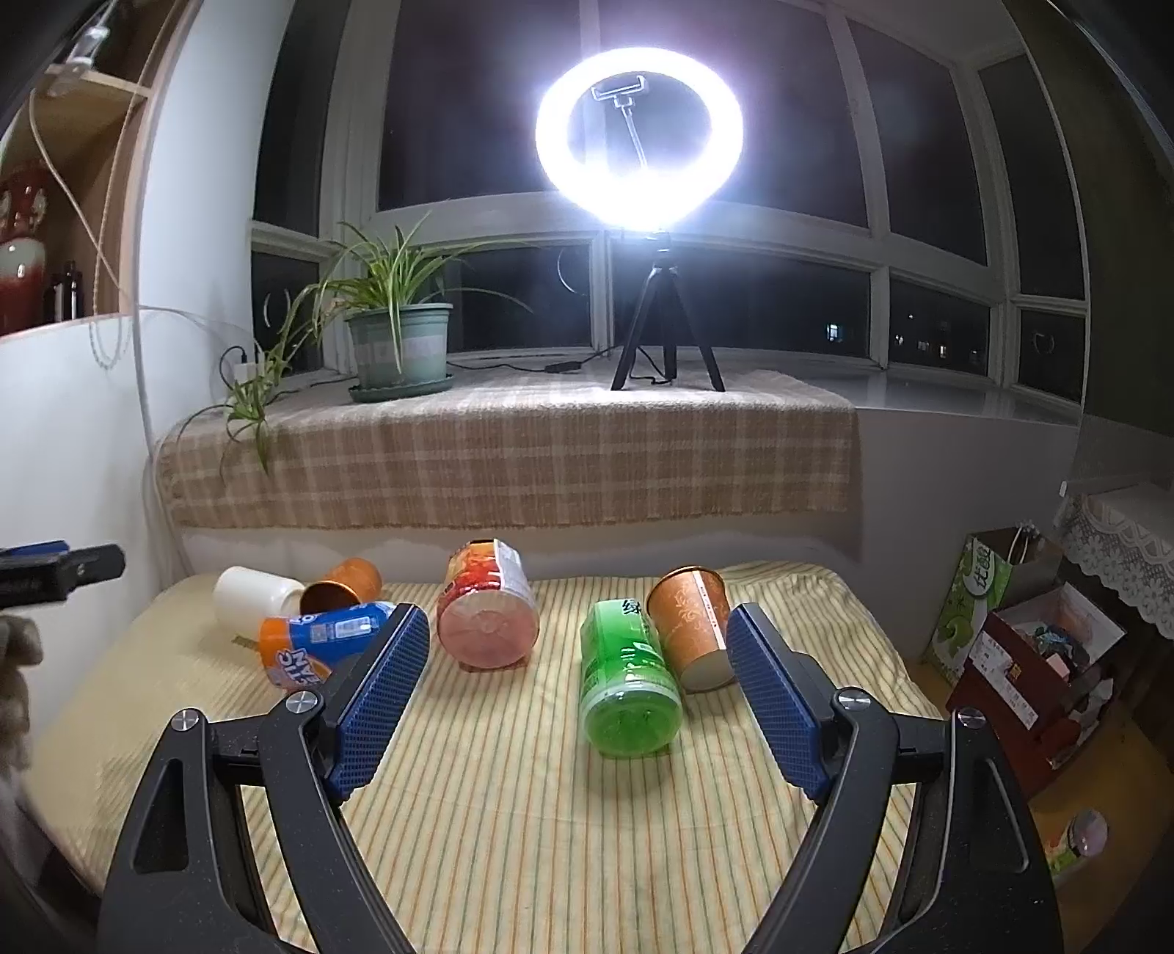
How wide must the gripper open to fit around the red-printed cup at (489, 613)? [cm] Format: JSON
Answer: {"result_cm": 7.6}
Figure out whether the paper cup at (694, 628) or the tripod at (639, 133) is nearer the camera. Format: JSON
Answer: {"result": "paper cup"}
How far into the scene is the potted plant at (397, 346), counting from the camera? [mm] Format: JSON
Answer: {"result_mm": 440}
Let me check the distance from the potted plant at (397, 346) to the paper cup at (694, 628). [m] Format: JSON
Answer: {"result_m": 0.399}
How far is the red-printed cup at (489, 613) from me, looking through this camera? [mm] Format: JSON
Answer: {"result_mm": 328}
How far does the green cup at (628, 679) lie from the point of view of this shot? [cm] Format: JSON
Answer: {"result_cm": 25.3}
